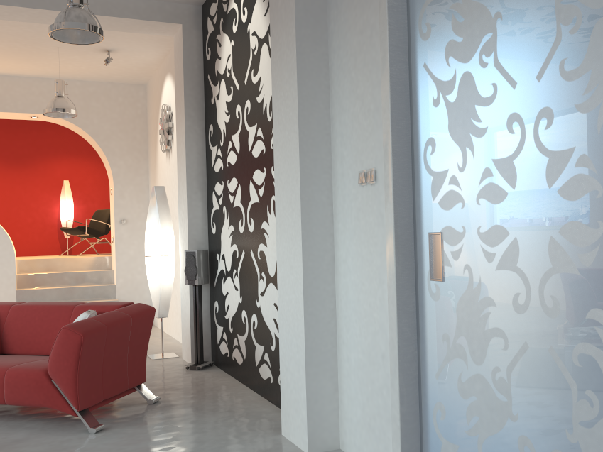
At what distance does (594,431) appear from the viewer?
2038 mm

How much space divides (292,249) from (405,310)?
901 mm

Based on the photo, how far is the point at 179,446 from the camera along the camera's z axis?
3675 mm

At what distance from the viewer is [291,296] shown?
3654mm

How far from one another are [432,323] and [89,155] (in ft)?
33.3

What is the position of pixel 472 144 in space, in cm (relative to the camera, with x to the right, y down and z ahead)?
(70, -33, 258)

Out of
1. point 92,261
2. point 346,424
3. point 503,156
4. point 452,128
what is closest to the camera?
point 503,156

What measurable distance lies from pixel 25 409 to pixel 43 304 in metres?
0.83

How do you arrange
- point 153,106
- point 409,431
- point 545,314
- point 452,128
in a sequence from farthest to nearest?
point 153,106 > point 409,431 > point 452,128 > point 545,314

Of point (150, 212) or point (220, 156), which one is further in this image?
point (150, 212)

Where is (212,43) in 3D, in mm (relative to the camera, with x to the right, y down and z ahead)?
(-833, -1700, 5879)

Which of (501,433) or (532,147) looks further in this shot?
(501,433)

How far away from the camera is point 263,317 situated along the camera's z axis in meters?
4.72

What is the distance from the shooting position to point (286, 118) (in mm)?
3669

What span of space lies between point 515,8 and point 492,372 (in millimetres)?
1394

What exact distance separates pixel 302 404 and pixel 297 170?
132cm

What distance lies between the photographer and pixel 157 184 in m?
8.60

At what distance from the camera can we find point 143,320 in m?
4.68

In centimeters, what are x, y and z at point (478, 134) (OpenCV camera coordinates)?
(71, -37, 254)

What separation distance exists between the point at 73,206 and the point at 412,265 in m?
9.66

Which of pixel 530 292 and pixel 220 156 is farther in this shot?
pixel 220 156

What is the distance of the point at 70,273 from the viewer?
899 centimetres

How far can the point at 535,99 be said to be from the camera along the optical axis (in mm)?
2255
